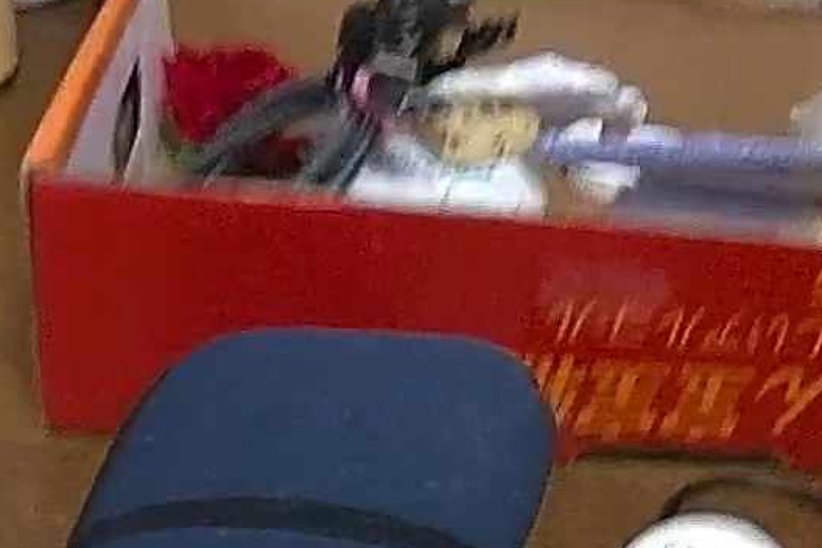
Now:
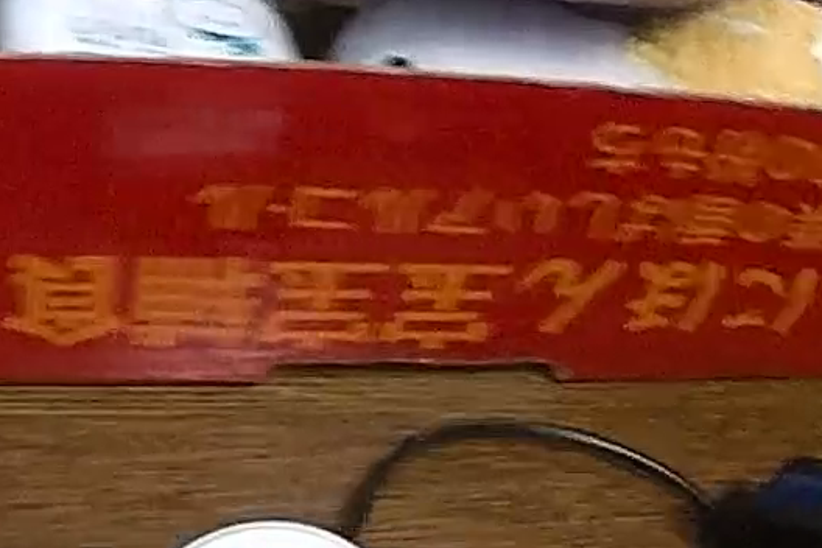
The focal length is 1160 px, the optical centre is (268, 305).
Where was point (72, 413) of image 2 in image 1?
hidden
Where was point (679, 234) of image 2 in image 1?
out of view
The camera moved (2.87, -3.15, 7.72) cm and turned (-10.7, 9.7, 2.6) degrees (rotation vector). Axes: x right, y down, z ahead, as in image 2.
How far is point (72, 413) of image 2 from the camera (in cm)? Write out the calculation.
Match in image 1: hidden, so can't triangulate
Depth by eye ≈ 20.8 cm
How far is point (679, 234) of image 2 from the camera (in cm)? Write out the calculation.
Match in image 1: out of view, so can't triangulate
Depth by eye ≈ 20.3 cm
